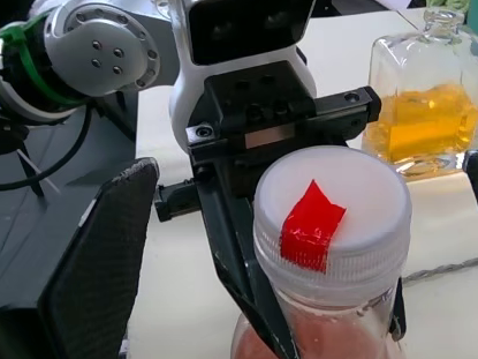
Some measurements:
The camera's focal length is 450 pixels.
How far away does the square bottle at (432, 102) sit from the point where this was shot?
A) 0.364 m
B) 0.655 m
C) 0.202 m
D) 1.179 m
A
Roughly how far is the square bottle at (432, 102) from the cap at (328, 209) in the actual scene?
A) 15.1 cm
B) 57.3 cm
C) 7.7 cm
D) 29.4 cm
D
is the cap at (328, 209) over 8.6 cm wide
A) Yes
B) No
B
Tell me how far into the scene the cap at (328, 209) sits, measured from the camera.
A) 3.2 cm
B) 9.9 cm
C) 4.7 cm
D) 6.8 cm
B
